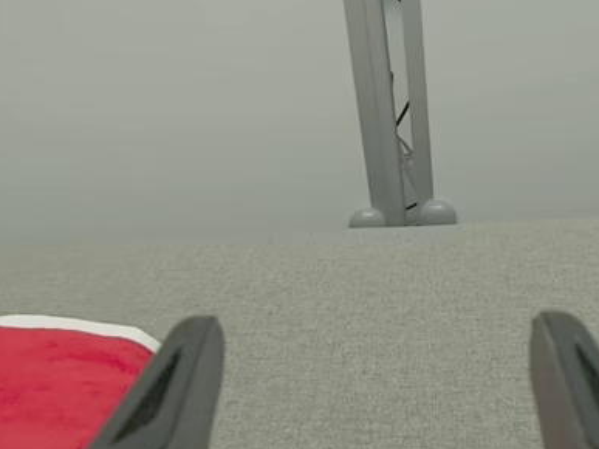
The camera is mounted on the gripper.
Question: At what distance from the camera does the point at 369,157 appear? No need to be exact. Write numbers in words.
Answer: seventy-seven centimetres

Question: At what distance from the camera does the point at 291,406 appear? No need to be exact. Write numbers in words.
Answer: thirty-three centimetres

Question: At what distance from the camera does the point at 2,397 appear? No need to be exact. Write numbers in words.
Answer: thirty centimetres

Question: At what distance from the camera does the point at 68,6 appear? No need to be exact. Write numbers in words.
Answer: seventy-five centimetres

